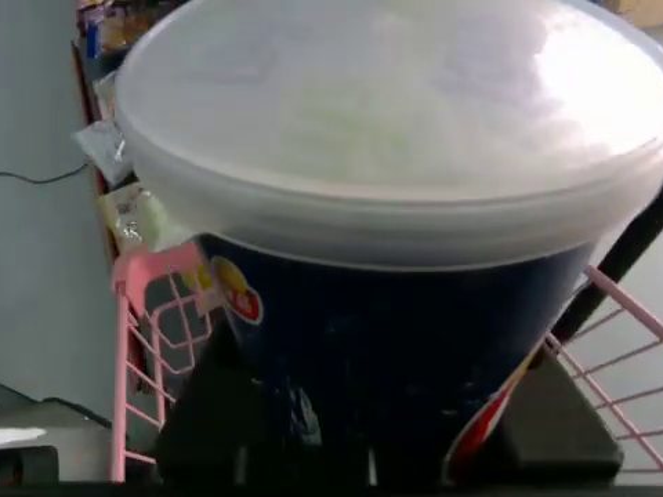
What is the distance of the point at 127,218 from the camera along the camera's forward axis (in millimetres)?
602

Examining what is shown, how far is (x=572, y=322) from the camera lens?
539 millimetres

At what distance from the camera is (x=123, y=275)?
12.53 inches

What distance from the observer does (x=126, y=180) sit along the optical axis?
68.7 centimetres

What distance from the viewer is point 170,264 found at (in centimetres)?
34.2

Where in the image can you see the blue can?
(401, 124)
